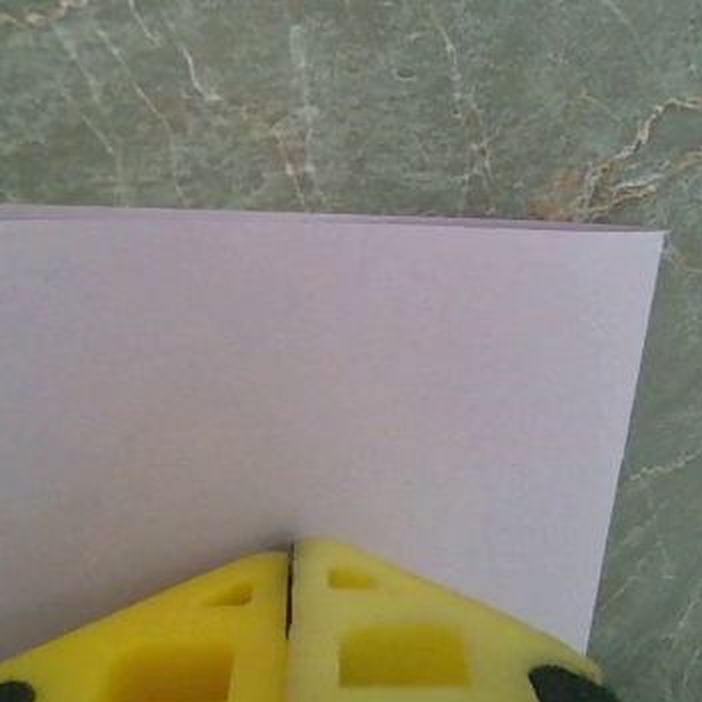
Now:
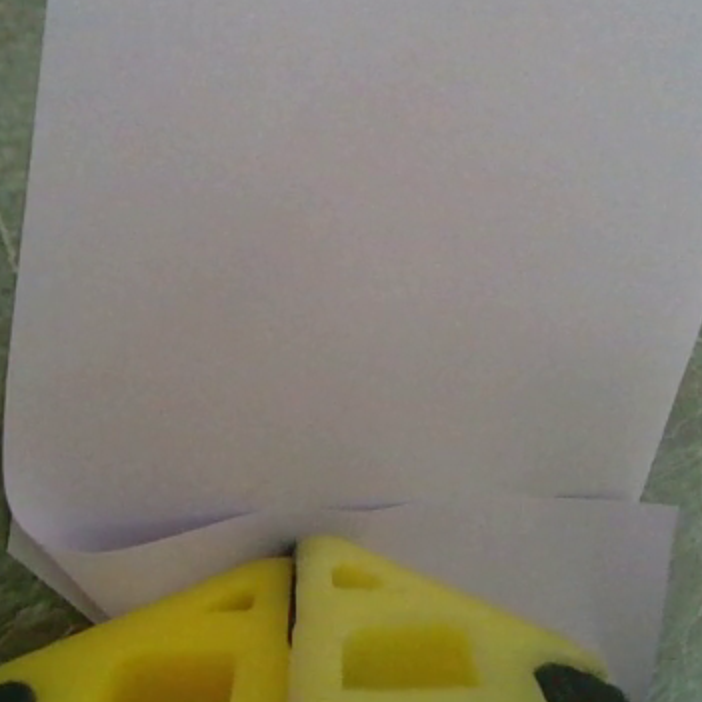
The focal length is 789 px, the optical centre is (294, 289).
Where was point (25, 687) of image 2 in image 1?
on the gripper
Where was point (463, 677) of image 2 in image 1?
on the gripper
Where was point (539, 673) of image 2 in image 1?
on the gripper
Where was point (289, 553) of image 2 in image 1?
on the gripper
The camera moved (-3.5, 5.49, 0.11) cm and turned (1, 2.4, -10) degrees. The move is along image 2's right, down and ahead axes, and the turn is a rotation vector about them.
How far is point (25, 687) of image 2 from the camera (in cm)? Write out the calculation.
In image 1: it moves with the camera, so can't triangulate
Estimated depth ≈ 6.1 cm
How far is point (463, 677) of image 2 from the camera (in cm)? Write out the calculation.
In image 1: it moves with the camera, so can't triangulate
Estimated depth ≈ 6.9 cm
